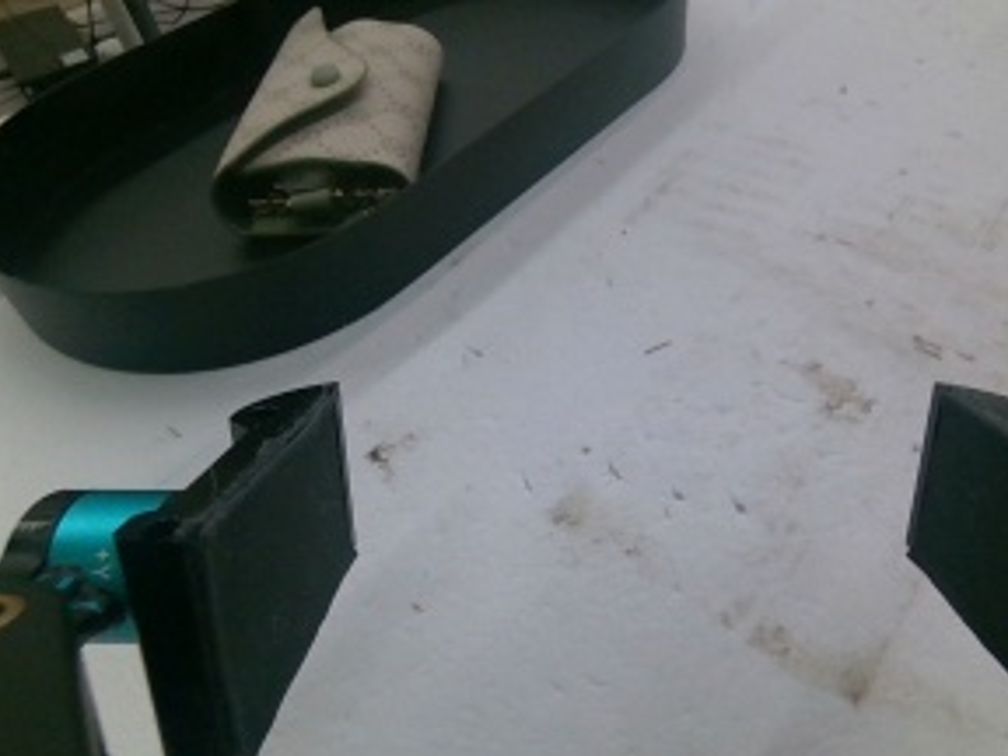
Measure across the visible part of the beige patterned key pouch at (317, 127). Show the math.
Physical span: about 5.8 cm
Endpoints: (246, 112), (420, 150)
Span in the image = sqrt((420 - 246)^2 + (150 - 112)^2) = 178 px
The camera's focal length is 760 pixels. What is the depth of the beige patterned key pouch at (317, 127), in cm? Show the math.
Distance = focal length * physical span / span in the image = 760 * 5.8 / 178 = 24.8 cm
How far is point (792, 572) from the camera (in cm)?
16.0
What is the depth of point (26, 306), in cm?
20.6
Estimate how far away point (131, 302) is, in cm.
19.1
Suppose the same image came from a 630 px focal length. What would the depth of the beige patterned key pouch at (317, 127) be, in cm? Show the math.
Distance = focal length * physical span / span in the image = 630 * 5.8 / 178 = 20.5 cm
